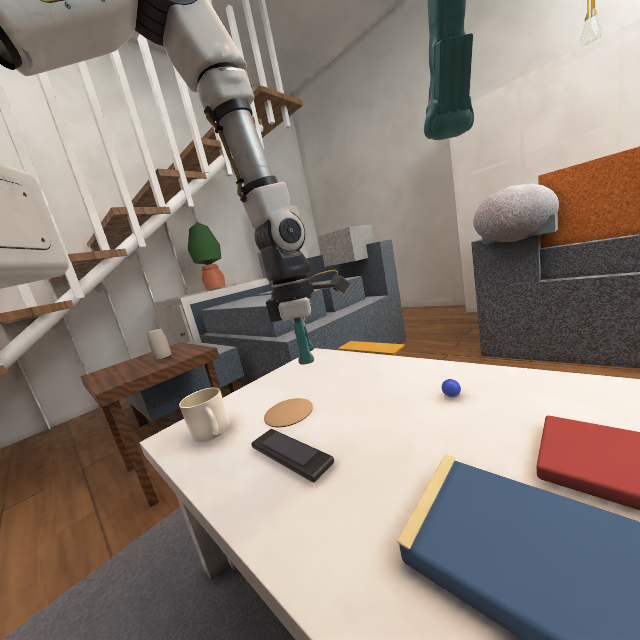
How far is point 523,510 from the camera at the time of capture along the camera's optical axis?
30.2cm

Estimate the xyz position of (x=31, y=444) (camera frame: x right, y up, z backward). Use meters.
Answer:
(-1.907, -0.823, -1.820)

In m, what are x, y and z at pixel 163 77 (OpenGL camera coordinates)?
(-1.466, 2.271, -2.579)

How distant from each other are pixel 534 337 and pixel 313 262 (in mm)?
1687

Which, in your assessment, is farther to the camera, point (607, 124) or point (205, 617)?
point (607, 124)

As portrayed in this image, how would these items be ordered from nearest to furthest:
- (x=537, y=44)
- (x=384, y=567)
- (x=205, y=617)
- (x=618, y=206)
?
(x=384, y=567) → (x=205, y=617) → (x=618, y=206) → (x=537, y=44)

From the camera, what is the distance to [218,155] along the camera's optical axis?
2056 mm

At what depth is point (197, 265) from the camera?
2800 millimetres

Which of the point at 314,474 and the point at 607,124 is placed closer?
the point at 314,474

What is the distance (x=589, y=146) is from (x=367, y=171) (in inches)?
77.40

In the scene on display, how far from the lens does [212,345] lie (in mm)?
1740

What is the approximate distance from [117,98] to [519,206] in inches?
123.46

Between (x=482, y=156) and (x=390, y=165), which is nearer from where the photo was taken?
(x=482, y=156)

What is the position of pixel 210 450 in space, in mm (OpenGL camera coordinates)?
(-230, -275, -580)

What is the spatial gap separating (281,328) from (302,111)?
3460 millimetres

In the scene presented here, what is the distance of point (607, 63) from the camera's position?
5.608 ft

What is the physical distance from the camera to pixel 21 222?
0.205 metres

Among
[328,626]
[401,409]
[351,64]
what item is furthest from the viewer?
[351,64]

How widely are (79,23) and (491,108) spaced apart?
2779 millimetres

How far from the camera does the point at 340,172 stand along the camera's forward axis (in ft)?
11.456

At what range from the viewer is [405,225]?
313.9 centimetres

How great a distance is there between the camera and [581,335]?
1.369m

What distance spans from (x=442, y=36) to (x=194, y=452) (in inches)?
27.42
